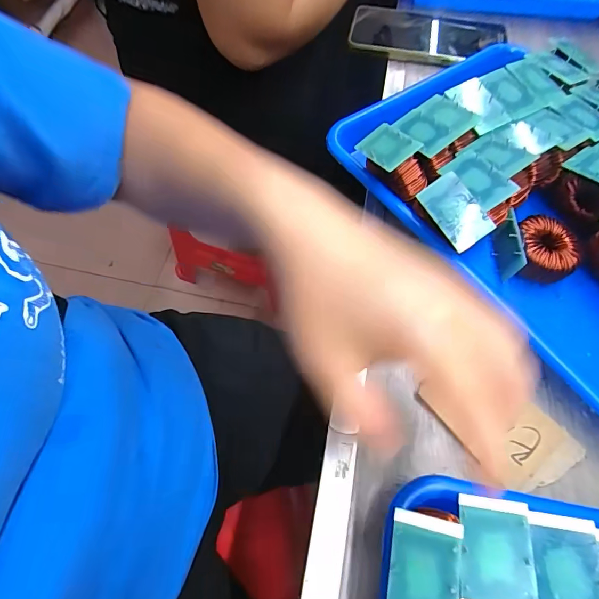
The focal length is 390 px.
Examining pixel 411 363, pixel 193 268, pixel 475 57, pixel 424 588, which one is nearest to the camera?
pixel 411 363

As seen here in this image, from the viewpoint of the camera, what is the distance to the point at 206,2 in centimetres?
44.0

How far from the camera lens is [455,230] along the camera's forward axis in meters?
0.26

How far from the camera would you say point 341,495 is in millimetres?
237

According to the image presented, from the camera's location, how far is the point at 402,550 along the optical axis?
0.18m

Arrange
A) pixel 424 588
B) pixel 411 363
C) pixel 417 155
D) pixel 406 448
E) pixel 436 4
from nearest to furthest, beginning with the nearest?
pixel 411 363
pixel 424 588
pixel 406 448
pixel 417 155
pixel 436 4

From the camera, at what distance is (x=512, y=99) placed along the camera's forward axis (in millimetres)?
314

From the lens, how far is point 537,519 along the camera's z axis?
0.19 m

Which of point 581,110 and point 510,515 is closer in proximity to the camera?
point 510,515

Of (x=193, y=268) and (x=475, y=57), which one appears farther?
(x=193, y=268)

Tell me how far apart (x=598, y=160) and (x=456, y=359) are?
0.26 m

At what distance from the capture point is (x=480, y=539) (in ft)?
0.60

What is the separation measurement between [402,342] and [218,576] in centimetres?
37.0

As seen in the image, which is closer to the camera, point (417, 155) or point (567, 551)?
point (567, 551)

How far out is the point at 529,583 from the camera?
166 mm

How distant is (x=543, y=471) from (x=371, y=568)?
12.1cm

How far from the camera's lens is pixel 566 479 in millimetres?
239

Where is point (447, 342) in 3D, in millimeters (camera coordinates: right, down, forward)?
(53, 15, 139)

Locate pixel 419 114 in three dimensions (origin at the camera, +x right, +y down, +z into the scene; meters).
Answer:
(0.095, -0.147, 0.310)

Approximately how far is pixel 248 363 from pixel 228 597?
0.24 meters

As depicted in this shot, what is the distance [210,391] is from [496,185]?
0.29 m

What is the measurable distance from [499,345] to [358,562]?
0.508 ft

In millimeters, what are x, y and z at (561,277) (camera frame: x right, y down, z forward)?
(194, -16, 290)
